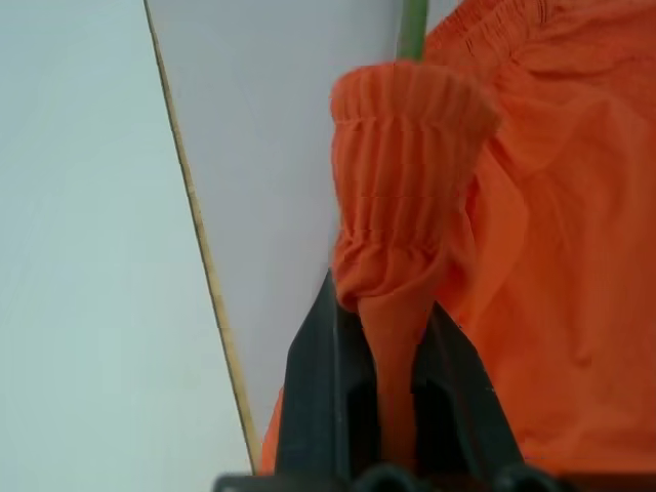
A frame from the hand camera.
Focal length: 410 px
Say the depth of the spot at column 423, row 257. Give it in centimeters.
6.4 centimeters
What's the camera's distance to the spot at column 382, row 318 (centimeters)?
6.2 centimeters
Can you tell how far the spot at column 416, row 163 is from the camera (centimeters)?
6.1 centimeters
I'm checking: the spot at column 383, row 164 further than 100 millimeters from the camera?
Nope
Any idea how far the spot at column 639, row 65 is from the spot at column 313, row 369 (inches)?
7.2 inches
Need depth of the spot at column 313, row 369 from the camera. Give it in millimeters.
61 millimeters
